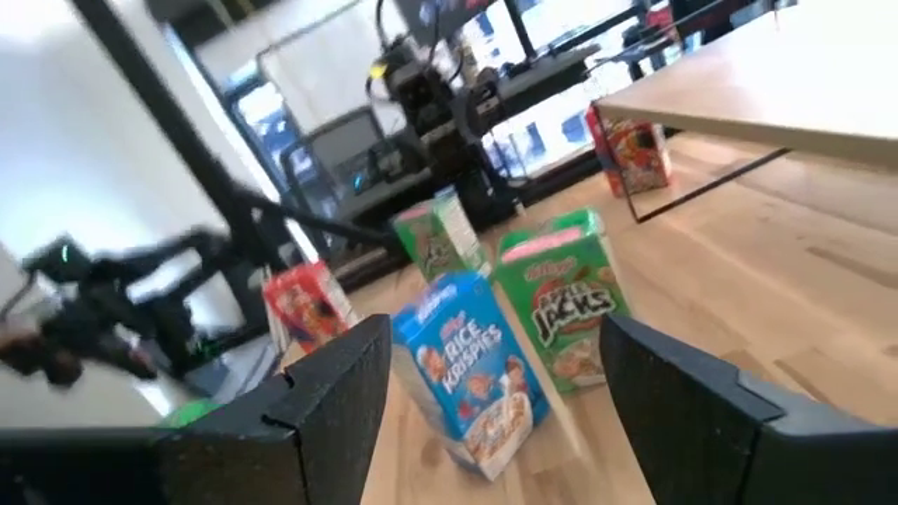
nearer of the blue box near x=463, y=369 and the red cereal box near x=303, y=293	blue box
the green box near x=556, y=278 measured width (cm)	7.0
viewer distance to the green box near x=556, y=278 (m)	0.299
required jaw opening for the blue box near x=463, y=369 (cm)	8.0
